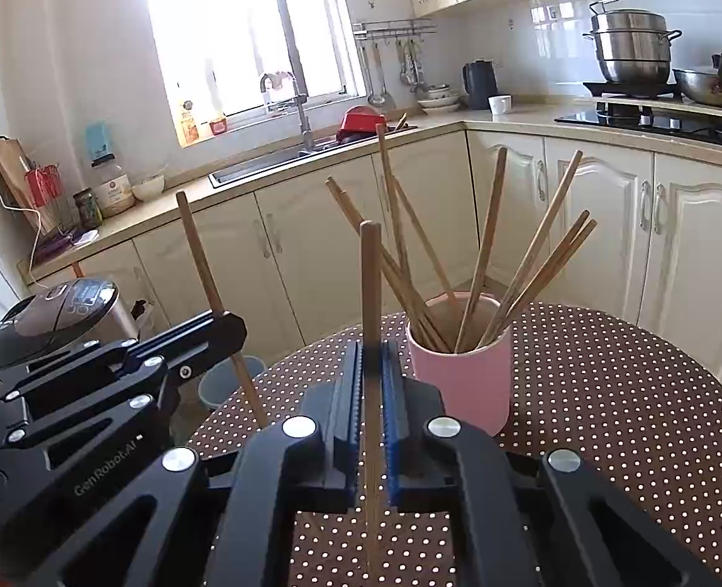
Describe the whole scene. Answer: This is a bright kitchen with cream cabinets, a long countertop and a window above the sink. In front is a round table with a brown polka-dot cover, where a pink container holds several wooden sticks. Black robot grippers are in the foreground, each with a wooden stick at its jaws.
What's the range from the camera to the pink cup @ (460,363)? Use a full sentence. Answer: The z-distance from the camera to the pink cup @ (460,363) is 0.26 m.
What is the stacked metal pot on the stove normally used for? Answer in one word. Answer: Cooking
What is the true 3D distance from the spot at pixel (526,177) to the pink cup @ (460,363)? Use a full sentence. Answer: The Euclidean distance from the spot at pixel (526,177) to the pink cup @ (460,363) measures 1.18 m.
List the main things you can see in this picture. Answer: There are black grippers, wooden chopstick-like sticks, a pink container, a polka-dot table, cabinets, a sink with a faucet, a window, a stove with a steel pot, a dark kettle and hanging utensils.
